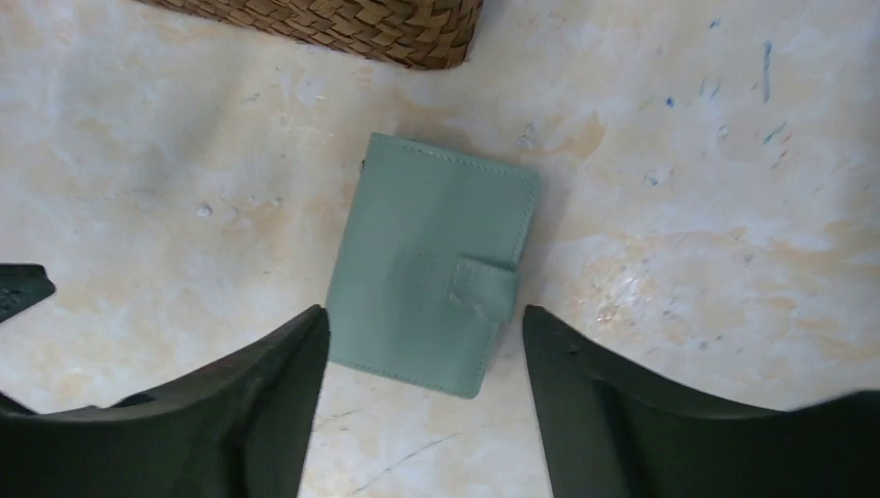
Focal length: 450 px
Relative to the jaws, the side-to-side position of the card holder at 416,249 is 0.6 cm left.
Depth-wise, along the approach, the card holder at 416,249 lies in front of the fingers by 4.6 cm.
